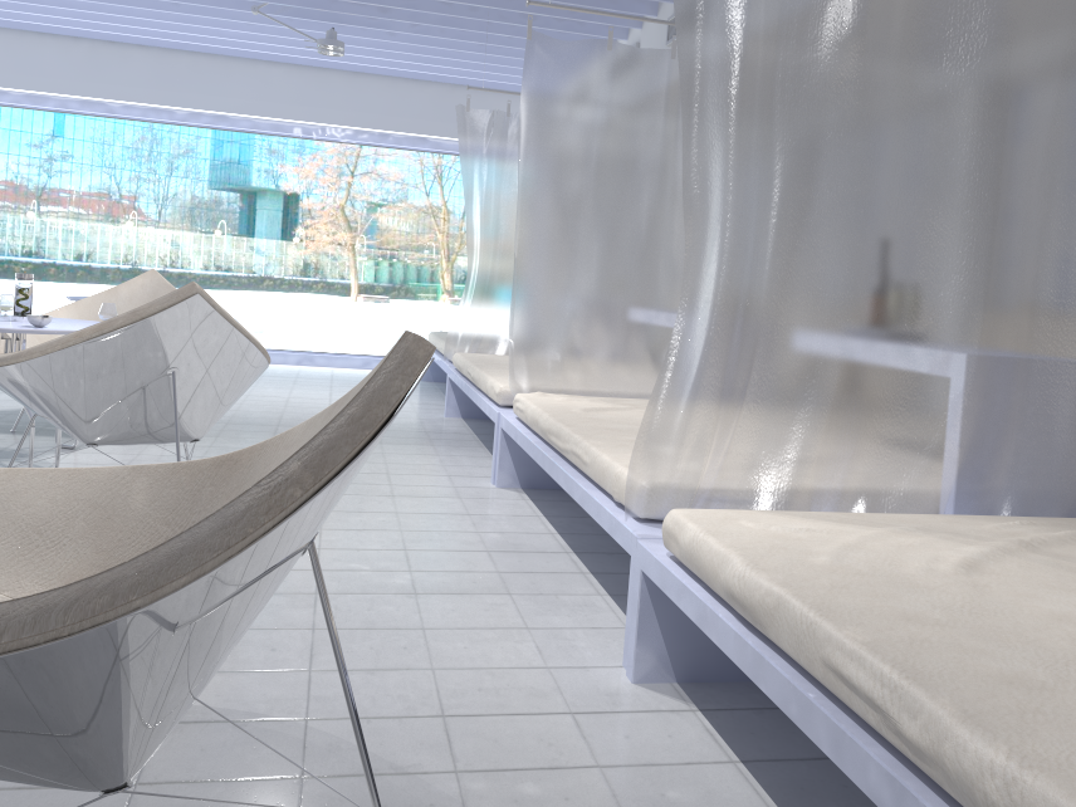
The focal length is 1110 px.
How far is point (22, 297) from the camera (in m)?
4.262
